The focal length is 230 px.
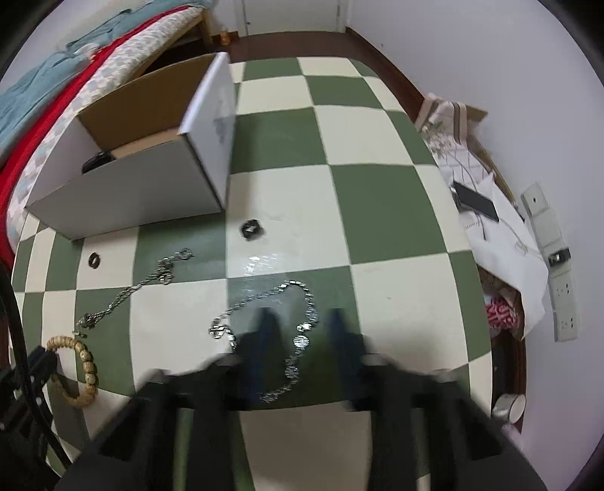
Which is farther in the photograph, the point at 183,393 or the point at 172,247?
the point at 172,247

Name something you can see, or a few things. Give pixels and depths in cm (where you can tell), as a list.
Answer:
- white box (132, 185): 10.9 cm
- silver chain (301, 342)

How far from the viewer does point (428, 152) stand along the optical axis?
7.10 inches

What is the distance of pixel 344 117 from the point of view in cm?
19.2

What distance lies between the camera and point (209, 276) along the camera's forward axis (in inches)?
5.48

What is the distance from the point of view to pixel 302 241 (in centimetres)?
14.8

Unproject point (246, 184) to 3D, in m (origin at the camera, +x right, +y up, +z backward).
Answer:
(-0.040, 0.054, -0.163)

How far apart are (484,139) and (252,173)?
32.46 inches

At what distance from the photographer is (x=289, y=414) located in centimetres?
11.2

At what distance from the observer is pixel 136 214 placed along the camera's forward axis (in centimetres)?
13.6

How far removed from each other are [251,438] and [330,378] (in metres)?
0.062

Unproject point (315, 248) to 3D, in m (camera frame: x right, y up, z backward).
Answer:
(0.009, 0.005, -0.146)

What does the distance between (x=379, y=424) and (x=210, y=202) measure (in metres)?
0.147

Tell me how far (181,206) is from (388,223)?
142 millimetres

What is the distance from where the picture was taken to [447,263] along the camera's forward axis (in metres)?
0.144

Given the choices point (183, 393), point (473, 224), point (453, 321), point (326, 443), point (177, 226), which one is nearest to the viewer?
point (183, 393)

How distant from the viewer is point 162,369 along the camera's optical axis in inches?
4.62
